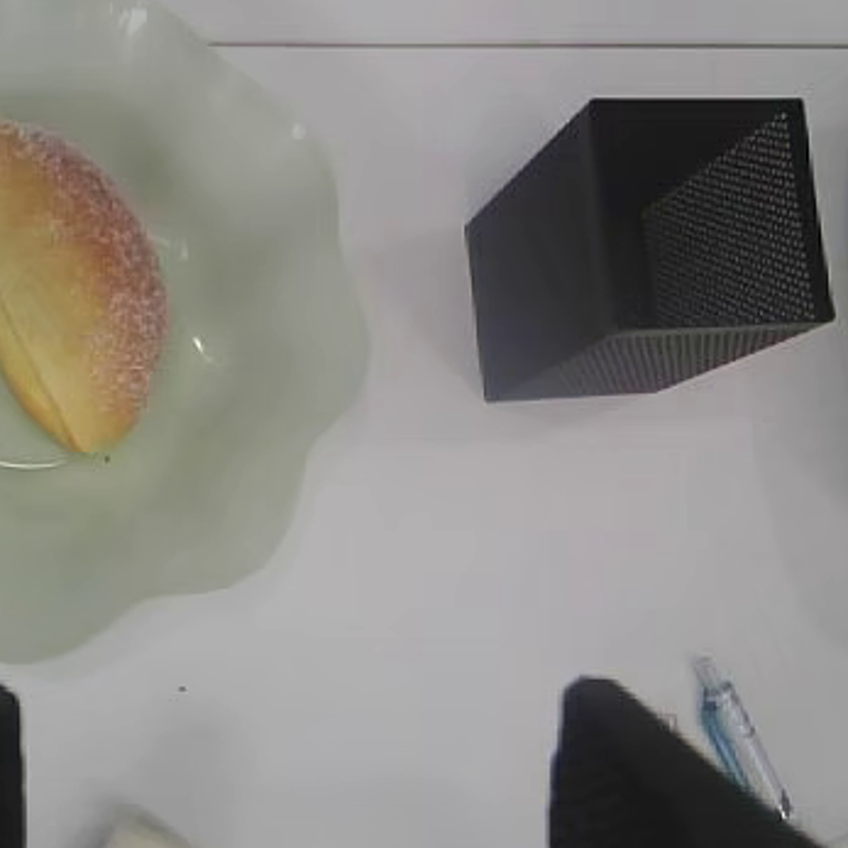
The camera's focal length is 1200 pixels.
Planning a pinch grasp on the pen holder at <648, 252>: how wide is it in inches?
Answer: About 4.9 in across.
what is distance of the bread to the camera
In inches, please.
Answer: About 14.6 in from the camera.
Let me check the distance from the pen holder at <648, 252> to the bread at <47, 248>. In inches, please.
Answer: Close to 9.2 in.
